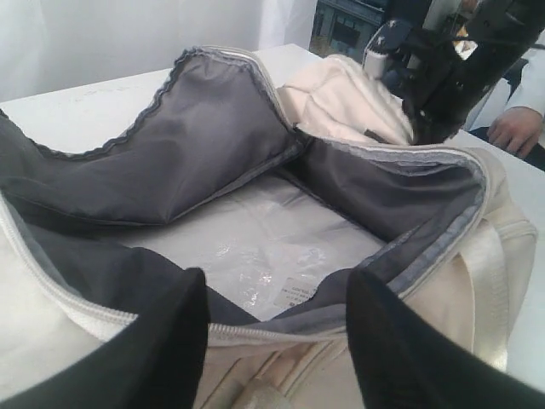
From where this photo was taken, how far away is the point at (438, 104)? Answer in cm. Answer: 39.3 cm.
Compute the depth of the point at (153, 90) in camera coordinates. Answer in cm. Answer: It's roughly 68.9 cm from the lens.
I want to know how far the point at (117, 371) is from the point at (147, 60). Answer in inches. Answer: Roughly 31.6 in in a straight line.
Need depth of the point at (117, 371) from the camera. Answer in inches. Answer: Its depth is about 2.8 in.
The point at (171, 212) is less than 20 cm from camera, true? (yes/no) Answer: No
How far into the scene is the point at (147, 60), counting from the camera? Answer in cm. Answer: 79.9 cm or so.
